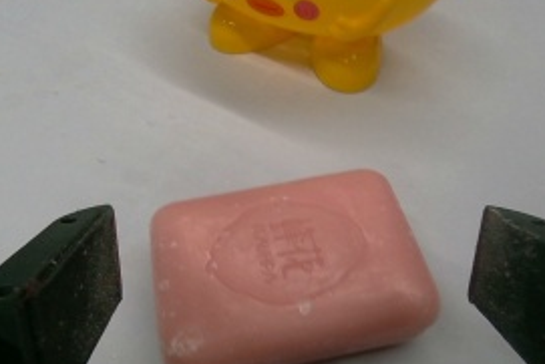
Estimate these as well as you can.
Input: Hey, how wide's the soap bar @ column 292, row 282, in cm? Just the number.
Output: 5.1
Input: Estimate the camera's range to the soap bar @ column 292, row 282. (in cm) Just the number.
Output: 11.8
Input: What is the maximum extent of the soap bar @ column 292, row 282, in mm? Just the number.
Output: 74
